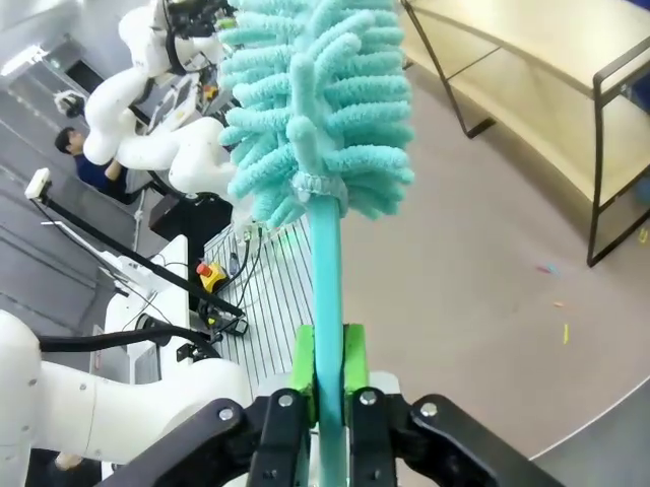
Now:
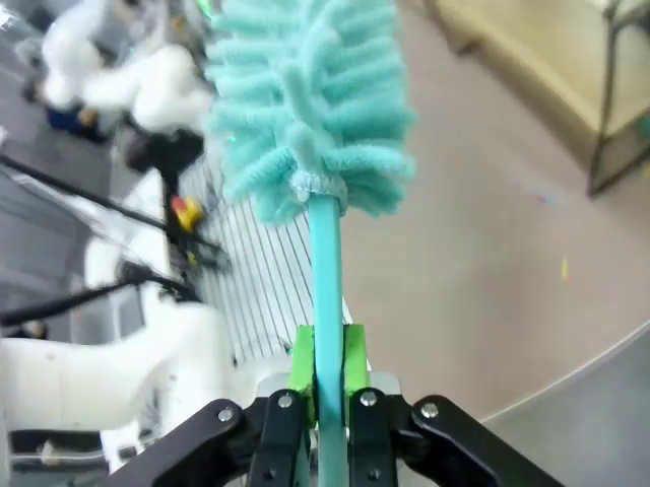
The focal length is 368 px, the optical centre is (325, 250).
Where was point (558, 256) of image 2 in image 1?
[559, 322]
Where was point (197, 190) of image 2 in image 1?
[222, 258]
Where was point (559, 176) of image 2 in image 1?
[560, 247]
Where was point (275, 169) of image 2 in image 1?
moved
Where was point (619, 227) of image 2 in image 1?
[617, 291]
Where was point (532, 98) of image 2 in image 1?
[537, 176]
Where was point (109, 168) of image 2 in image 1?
[133, 228]
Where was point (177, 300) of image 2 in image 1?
[195, 359]
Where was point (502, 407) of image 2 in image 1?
hidden
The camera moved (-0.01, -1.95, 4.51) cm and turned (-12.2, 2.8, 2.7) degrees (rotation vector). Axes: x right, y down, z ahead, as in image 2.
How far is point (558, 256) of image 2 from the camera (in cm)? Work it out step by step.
Match in image 1: (559, 322)
Lens distortion: too large to triangulate
Depth by eye ≈ 45.4 cm
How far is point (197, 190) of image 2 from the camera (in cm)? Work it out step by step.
Match in image 1: (222, 258)
Lens distortion: small
Without the rotation = (222, 258) rotated by (12.2, -2.8, -2.7) degrees = (199, 184)
Shift in y = 184 − 190 = -6 px, too small to triangulate
Depth by eye ≈ 120.8 cm
